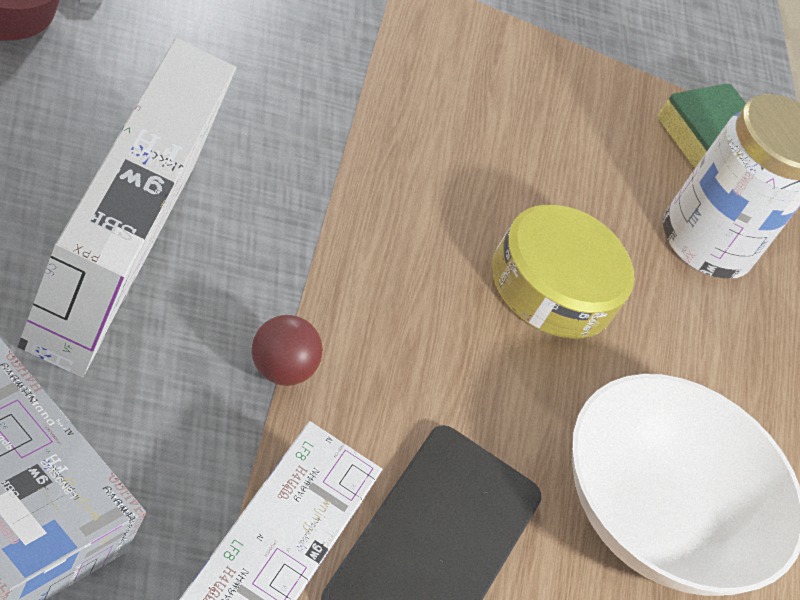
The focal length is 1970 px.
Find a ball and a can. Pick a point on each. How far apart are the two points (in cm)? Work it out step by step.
Ball: at (287, 350), depth: about 108.3 cm
Can: at (562, 271), depth: about 120.2 cm
Difference across the image: about 16.7 cm
Depth difference = 120.2 - 108.3 = 11.9 cm
Straight-line distance = sqrt(difference across the image^2 + depth difference^2) = sqrt(16.7^2 + 11.9^2) = 20.5 cm
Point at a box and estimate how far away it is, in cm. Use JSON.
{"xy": [125, 208], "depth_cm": 103.0}
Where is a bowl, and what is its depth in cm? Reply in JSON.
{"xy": [685, 486], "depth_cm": 117.1}
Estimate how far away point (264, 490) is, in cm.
101.6
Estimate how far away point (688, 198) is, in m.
1.28
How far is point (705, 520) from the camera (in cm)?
116.0
